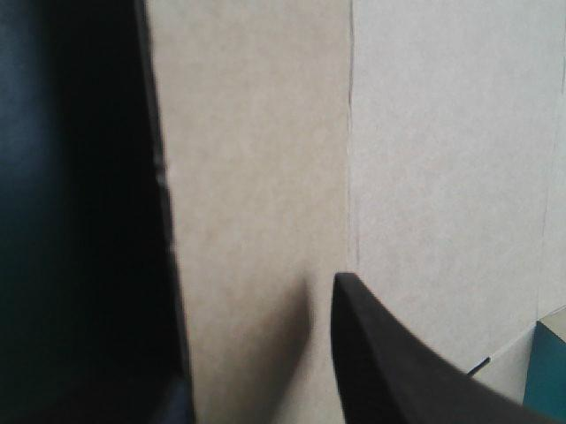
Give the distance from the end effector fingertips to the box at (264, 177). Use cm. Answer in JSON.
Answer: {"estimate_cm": 4.4}
